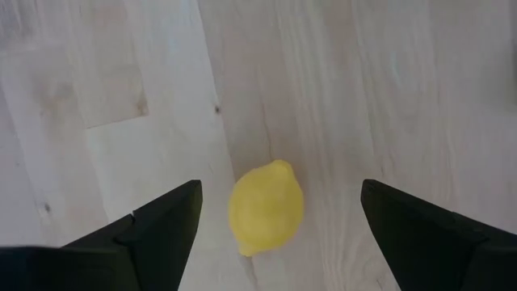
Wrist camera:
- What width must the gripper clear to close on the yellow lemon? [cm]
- around 4.2 cm
